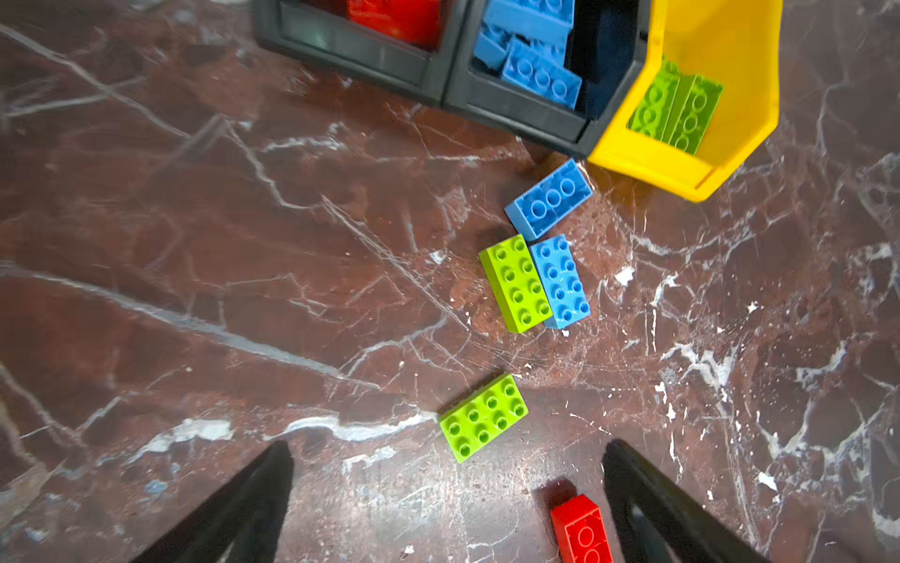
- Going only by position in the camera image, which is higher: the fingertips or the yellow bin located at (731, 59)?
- the yellow bin located at (731, 59)
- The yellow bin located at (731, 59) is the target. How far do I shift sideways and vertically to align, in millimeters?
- right by 241 mm and up by 124 mm
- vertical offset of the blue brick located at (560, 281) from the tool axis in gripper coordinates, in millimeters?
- down by 24 mm
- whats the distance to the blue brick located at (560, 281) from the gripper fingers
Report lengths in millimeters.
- roughly 181 mm
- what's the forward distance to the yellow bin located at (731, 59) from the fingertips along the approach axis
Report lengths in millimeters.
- roughly 255 mm
